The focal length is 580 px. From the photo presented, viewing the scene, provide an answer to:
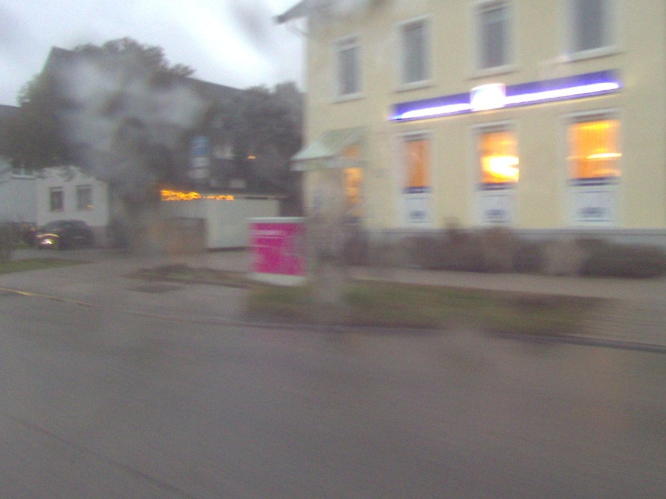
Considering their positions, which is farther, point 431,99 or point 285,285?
point 431,99

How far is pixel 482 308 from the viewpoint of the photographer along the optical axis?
9.27 metres

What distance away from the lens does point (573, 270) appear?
1233cm

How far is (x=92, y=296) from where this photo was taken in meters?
13.4

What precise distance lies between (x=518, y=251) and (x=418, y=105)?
6.02 m

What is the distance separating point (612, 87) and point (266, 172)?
18.2 metres

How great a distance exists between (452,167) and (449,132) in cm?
103

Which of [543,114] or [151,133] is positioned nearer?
[543,114]

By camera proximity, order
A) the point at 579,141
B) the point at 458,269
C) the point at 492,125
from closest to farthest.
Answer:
the point at 458,269, the point at 579,141, the point at 492,125

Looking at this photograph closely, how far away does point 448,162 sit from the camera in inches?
671

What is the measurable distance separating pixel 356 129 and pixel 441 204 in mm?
4173

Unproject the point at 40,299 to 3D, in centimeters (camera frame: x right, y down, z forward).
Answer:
(-651, 107, 1347)

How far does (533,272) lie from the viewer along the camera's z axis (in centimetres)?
1293

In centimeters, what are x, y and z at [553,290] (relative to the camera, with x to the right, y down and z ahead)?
(394, 72, 1020)

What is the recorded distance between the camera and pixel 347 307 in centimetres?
981

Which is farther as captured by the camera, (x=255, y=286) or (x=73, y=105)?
(x=73, y=105)

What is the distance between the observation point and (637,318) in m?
8.03

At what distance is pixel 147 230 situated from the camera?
104 ft

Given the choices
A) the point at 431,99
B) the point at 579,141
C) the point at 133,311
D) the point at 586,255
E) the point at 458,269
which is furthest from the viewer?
the point at 431,99

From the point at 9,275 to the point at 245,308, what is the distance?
12.0m

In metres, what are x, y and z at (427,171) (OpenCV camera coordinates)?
(3.02, -2.41, 18.24)

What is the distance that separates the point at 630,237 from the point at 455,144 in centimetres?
552

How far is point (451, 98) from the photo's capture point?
16.8m
